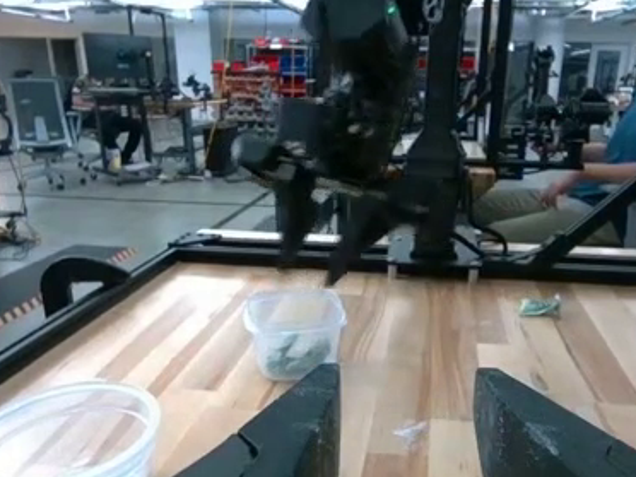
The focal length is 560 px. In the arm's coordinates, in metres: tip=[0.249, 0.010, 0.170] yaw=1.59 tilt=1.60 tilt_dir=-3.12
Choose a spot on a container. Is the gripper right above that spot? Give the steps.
Container: at (62, 448)
Where the gripper would land: below the image
Offset right in the image ≈ -0.223 m
Offset up in the image ≈ 0.236 m
Image right, in the arm's axes = (cos(yaw), sin(yaw)) = (cos(1.59), sin(1.59)) = (-0.019, 1.000)
Image up, in the arm's axes = (-sin(yaw), cos(yaw)) = (-1.000, -0.019)
Move = offset right × image right + offset up × image up = -0.223 × (-0.019, 1.000) + 0.236 × (-1.000, -0.019) = (-0.232, -0.227) m
New position = tip + move = (0.249, 0.010) + (-0.232, -0.227) = (0.017, -0.217) m
Distance to move = √((-0.232)² + (-0.227)²) = 0.325 m
Lined up (within 0.02 m)? 0.325 ≥ 0.02, so no
